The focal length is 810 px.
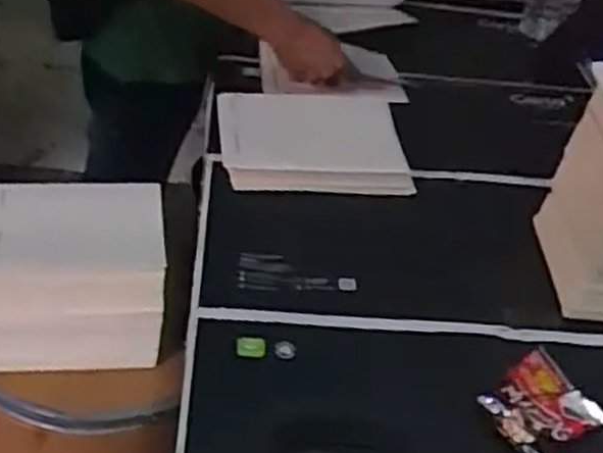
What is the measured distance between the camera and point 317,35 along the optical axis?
1.184 m

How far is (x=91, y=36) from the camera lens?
1.478 metres

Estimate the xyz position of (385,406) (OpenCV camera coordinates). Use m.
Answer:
(0.076, 0.164, 0.748)

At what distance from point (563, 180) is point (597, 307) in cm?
18.9

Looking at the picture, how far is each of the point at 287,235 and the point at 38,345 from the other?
35.9cm

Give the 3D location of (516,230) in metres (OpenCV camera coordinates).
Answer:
(0.266, 0.004, 1.017)

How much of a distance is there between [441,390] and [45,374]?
1.761 ft

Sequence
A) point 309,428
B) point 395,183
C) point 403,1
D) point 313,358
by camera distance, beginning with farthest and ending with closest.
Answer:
point 403,1, point 395,183, point 313,358, point 309,428

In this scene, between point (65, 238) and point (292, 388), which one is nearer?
point (292, 388)

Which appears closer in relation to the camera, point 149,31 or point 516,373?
point 516,373

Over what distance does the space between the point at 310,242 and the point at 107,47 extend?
0.618m

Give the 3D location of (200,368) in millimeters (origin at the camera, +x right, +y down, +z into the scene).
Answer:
(-96, 136, 776)

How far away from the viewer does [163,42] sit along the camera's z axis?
137.2 cm

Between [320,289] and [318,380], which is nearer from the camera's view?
[318,380]

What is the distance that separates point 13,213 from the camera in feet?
3.525

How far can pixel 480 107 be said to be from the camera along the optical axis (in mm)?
1276

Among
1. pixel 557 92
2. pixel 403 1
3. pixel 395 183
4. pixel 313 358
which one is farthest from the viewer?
pixel 403 1

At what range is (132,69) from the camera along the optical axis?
4.777ft

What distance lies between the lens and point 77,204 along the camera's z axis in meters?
1.087

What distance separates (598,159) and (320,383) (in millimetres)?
431

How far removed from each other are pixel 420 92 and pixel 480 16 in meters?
0.416

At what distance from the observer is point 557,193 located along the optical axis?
3.262ft

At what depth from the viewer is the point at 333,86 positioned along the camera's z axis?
1208mm
